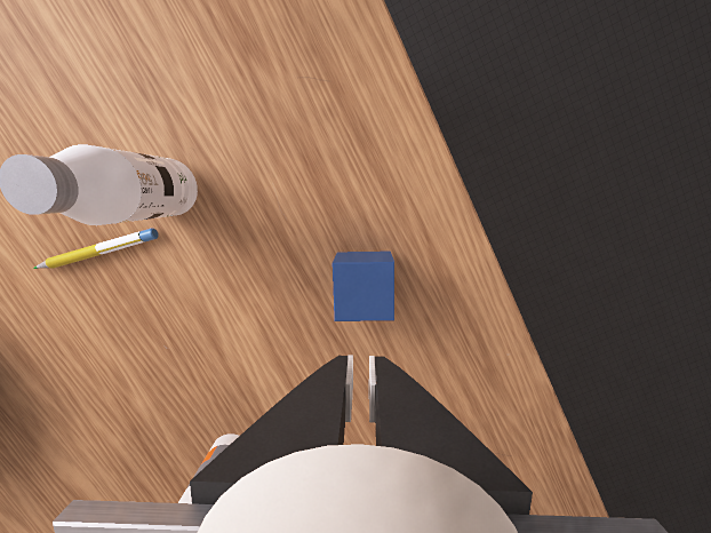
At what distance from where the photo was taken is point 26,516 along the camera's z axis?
0.380 meters

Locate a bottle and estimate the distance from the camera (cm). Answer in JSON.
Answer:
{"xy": [98, 185], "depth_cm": 19.4}

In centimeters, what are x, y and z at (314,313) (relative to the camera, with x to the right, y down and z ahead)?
(-3.8, 4.5, 31.6)

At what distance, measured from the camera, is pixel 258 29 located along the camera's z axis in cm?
26.5

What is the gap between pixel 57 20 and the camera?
0.268 meters

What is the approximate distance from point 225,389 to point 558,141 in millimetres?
1056

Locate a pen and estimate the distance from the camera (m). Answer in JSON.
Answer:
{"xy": [100, 248], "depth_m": 0.298}

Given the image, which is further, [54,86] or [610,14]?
[610,14]

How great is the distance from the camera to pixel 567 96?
929mm

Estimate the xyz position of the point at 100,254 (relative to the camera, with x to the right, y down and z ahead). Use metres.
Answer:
(-0.231, -0.011, 0.302)

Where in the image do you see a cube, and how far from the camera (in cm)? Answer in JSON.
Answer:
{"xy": [364, 286], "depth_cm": 25.9}

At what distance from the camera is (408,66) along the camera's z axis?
0.267 m

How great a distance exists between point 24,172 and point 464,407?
0.371 meters

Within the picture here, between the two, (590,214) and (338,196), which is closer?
(338,196)

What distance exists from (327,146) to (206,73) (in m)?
0.114

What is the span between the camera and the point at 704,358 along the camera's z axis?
108.5 centimetres

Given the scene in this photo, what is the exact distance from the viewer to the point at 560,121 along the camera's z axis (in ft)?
3.096

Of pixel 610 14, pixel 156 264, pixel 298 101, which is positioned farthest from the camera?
pixel 610 14

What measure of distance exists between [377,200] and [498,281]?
0.433 feet

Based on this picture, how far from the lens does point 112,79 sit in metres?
0.276
